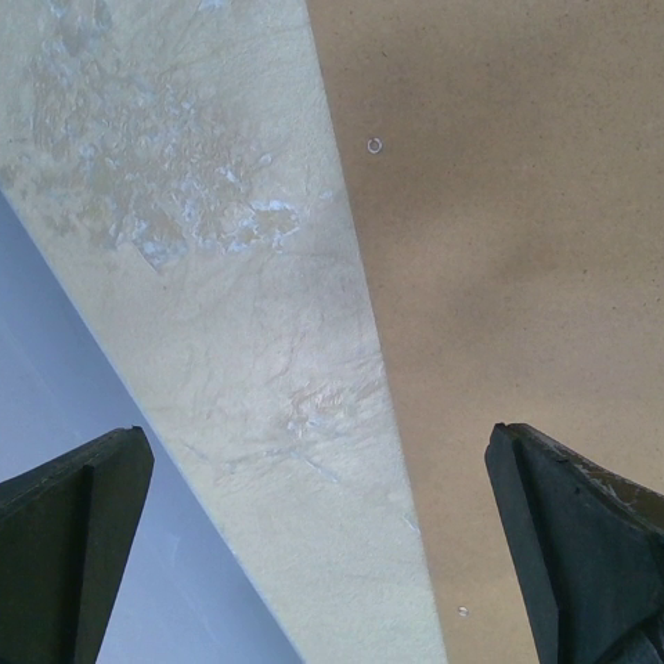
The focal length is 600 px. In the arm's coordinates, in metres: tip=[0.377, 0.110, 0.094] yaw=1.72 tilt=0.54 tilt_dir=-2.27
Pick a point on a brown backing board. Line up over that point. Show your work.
Brown backing board: at (639, 194)
Spot straight below the gripper: (408, 323)
Offset right in the picture ~ 0.067 m
Offset up in the picture ~ 0.052 m
Picture right, in the arm's axes = (cos(yaw), sin(yaw)) = (cos(1.72), sin(1.72)) = (-0.149, 0.989)
Picture up, in the arm's axes = (-sin(yaw), cos(yaw)) = (-0.989, -0.149)
Move = offset right * picture right + offset up * picture up = 0.067 * (-0.149, 0.989) + 0.052 * (-0.989, -0.149) = (-0.061, 0.059) m
Target = tip + move = (0.377, 0.110) + (-0.061, 0.059) = (0.316, 0.169) m
Distance to move = sqrt((-0.061)**2 + 0.059**2) = 0.085 m
Lined up before moving (within 0.02 m)? 0.085 >= 0.02, so no
